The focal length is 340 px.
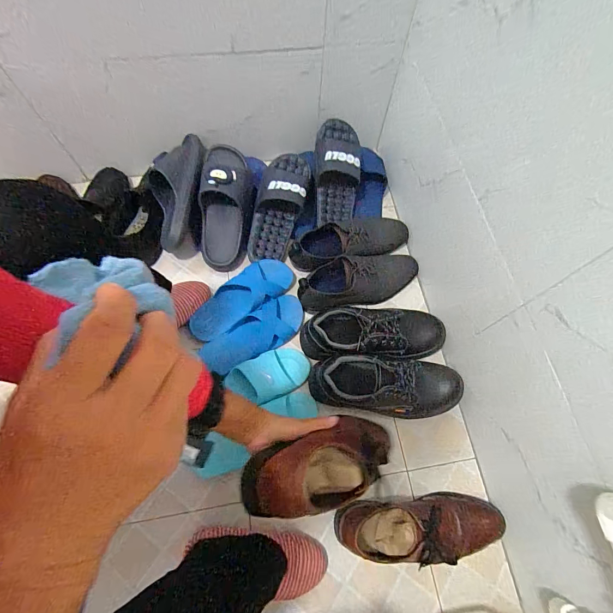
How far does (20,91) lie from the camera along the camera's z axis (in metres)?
0.72

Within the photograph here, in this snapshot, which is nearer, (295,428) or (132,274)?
(132,274)

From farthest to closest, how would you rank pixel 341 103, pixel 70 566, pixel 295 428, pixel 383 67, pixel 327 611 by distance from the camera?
pixel 341 103 → pixel 383 67 → pixel 327 611 → pixel 295 428 → pixel 70 566

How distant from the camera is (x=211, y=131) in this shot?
0.90m

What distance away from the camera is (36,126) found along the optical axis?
788 mm

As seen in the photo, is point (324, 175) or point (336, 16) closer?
point (336, 16)

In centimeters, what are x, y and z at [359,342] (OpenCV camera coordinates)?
(9.8, 6.6, 62.4)

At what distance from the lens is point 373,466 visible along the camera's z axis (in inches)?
17.11

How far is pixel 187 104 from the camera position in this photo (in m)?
0.83

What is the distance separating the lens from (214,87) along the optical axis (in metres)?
0.79

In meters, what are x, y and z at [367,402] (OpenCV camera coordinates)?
(0.111, 0.174, 0.612)

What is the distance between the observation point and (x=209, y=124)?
886mm

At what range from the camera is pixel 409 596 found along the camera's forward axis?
22.25 inches

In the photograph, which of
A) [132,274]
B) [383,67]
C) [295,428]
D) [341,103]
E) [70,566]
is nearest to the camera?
[70,566]

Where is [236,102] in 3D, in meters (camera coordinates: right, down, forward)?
(-0.168, -0.493, 0.823)

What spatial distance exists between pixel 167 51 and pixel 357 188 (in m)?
0.49

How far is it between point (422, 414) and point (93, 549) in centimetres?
58.6

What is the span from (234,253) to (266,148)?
35.5 centimetres

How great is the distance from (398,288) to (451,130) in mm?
440

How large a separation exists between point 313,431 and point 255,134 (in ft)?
2.55

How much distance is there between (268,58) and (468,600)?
1073mm

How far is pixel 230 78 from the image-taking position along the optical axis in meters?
0.76

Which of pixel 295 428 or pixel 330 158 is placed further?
pixel 330 158
